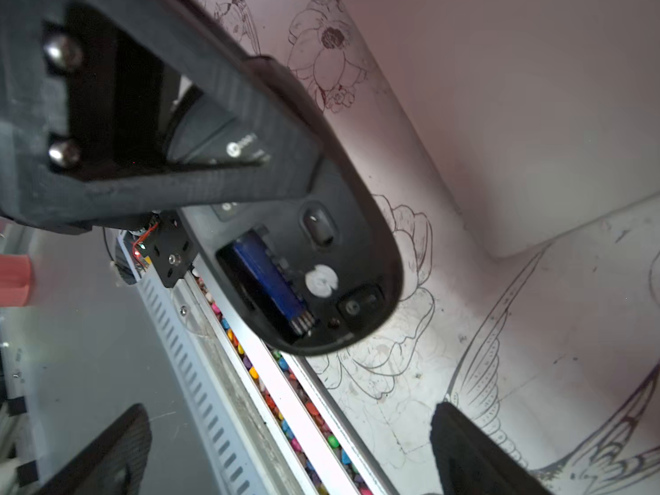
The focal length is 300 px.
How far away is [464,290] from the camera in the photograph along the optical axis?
18.8 cm

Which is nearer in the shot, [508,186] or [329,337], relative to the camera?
[329,337]

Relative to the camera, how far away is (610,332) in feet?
0.526

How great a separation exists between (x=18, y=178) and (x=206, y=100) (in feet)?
0.169

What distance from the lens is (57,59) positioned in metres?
0.060

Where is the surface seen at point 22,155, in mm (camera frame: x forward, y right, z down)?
(65, -76, -21)

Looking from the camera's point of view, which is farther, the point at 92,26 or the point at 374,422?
the point at 374,422

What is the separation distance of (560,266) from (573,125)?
2.65 inches

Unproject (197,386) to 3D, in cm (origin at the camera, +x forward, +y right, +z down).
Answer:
(27.7, -12.9, 12.5)

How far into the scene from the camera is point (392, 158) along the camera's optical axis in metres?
0.215

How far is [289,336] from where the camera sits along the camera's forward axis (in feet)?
0.333

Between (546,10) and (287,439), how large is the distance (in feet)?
0.998

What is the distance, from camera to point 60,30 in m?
0.059

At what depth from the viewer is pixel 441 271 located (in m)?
0.194

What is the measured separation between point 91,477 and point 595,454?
0.673ft

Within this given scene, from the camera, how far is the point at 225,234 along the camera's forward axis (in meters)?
0.092

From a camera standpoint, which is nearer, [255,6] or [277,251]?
[277,251]
